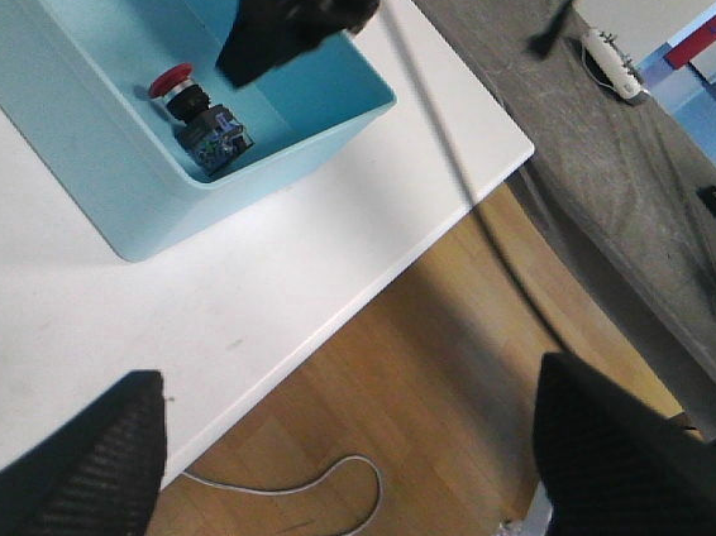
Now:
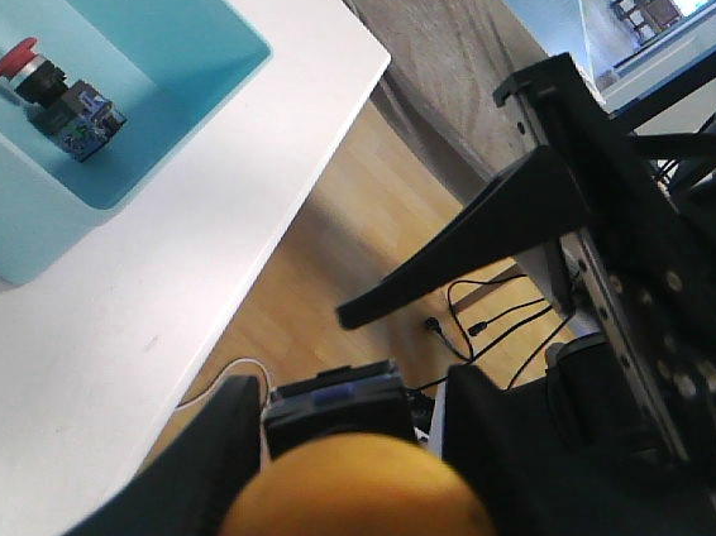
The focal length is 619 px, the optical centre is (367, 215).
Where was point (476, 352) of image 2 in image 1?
hidden
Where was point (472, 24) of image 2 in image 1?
[635, 135]
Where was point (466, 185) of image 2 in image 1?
[616, 295]
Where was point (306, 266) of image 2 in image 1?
[438, 373]
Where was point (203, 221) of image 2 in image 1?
[309, 250]
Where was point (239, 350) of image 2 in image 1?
[354, 445]
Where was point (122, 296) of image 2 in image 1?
[217, 295]
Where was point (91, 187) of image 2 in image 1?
hidden
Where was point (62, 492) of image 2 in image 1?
hidden
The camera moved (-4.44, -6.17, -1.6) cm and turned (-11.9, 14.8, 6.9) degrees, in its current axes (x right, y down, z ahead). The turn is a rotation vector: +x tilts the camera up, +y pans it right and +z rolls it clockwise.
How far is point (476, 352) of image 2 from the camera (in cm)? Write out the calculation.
In image 1: hidden, so can't triangulate
Depth by eye ≈ 181.2 cm
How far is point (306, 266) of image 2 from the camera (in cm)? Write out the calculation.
In image 1: (438, 373)
Lens distortion: small
Without the rotation = (438, 373) rotated by (11.9, -14.8, -6.9) degrees = (288, 241)
Shift in y = 241 − 266 = -25 px
Pixels from centre = 241 − 215 = 26 px
Depth = (focal length × move down − pixels from centre × move ahead) / shift = (619 × (-6.17) − 26 × (-1.6)) / (-25) = (-3819.23 − (-41.6)) / (-25) = -3777.63 / (-25) = 151.1 cm
